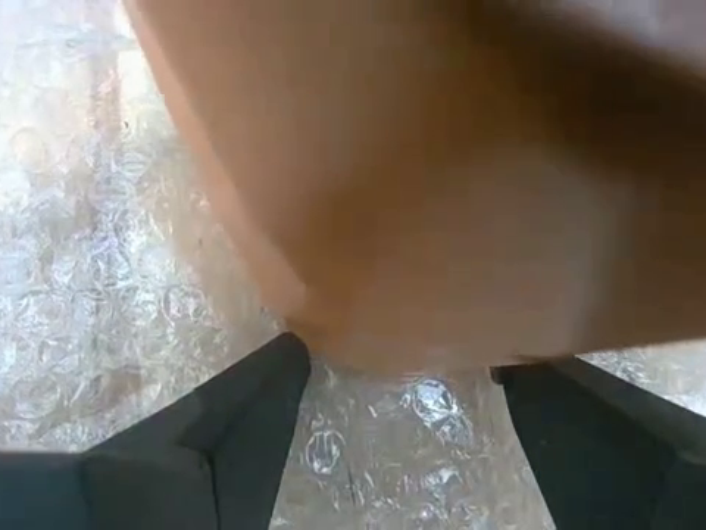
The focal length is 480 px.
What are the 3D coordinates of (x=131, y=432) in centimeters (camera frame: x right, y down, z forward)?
(-2.9, 2.2, 6.1)

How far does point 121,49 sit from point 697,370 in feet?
0.570

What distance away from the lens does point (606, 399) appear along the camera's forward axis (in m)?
0.071

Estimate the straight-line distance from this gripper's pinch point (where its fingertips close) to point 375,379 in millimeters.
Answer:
10

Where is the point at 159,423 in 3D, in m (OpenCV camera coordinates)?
(-0.026, 0.021, 0.063)

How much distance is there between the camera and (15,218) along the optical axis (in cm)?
10.7

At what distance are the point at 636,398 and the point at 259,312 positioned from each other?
7.7 cm

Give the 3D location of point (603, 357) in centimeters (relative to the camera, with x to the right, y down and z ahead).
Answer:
(6.6, 2.4, 12.4)

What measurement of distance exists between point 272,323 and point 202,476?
0.060 meters

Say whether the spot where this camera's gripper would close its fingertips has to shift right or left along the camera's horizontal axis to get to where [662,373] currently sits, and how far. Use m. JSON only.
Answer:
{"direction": "right", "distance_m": 0.071}

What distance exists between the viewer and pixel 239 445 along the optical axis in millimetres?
66

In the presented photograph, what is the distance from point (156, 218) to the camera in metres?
0.113

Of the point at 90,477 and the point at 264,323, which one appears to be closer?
the point at 90,477

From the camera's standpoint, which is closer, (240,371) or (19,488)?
(19,488)

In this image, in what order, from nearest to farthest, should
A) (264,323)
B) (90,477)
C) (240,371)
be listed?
(90,477) < (240,371) < (264,323)

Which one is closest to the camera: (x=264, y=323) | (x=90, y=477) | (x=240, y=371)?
(x=90, y=477)

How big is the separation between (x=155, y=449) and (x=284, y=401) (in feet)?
0.110

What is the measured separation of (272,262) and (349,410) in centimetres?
4.1

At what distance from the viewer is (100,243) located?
10.9 centimetres

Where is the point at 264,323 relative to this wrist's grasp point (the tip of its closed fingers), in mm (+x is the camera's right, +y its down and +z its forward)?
(-32, -5, 3)

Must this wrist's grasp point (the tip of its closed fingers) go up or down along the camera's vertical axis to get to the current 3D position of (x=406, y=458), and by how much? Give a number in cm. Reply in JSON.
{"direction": "down", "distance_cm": 2.5}

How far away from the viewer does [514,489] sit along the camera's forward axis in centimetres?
11.0

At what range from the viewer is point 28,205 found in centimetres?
10.9

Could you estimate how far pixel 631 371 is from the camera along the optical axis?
0.401 feet

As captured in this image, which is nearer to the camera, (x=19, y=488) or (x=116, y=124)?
(x=19, y=488)

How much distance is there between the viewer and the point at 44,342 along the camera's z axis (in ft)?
0.334
